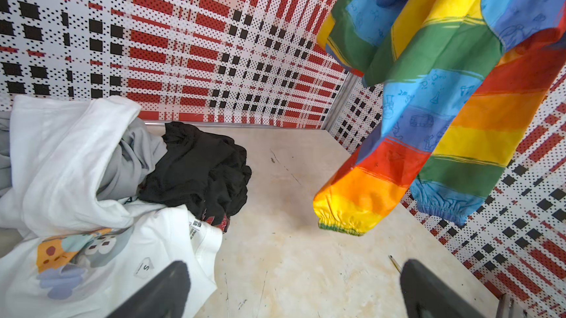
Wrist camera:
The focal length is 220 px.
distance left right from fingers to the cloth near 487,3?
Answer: 0.202 meters to the right.
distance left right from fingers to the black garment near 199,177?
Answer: 0.135 meters to the left.
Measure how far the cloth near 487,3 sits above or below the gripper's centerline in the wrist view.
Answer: 0.110 meters up.
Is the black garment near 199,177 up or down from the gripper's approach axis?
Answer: Down.
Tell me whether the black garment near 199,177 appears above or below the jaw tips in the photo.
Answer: Above.
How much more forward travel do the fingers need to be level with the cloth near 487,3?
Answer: 0.201 meters.
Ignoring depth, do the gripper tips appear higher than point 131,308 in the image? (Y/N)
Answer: Y.
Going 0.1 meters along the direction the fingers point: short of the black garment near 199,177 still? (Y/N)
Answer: Y.
